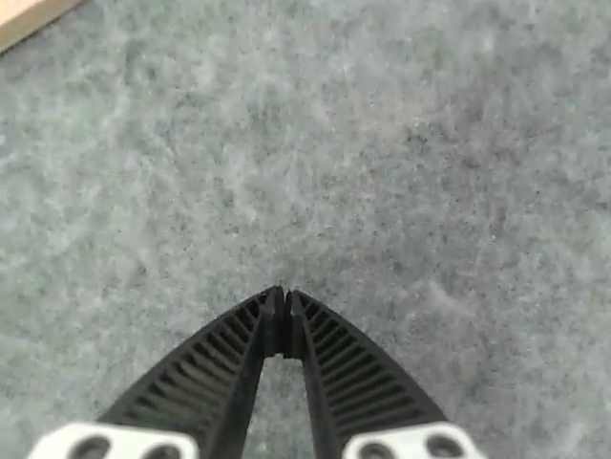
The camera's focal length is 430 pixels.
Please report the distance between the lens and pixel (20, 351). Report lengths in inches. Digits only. 5.0
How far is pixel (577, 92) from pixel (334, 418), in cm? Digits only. 14.0
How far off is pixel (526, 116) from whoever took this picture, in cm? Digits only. 14.9
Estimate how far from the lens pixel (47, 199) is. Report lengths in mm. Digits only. 131
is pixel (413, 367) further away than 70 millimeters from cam yes
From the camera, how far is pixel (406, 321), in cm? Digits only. 13.9
